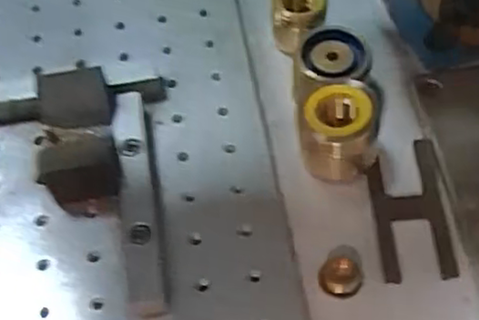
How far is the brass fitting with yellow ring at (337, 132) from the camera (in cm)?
33.8
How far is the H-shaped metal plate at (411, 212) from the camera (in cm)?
33.5
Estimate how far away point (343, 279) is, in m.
0.315
